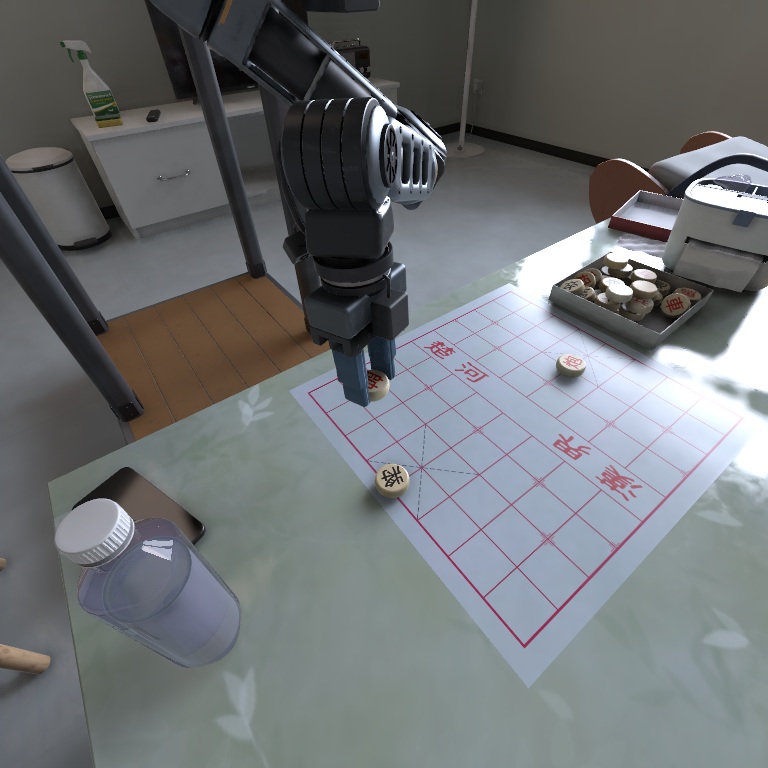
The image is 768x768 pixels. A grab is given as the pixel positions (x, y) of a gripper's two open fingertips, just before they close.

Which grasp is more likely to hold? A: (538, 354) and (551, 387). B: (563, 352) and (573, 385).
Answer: B

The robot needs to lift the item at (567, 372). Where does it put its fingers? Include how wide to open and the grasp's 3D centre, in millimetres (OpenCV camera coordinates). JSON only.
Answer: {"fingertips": [[548, 361], [591, 375]], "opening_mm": 61, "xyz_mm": [277, -23, 605]}

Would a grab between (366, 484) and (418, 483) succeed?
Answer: Yes

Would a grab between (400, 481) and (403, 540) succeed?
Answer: No

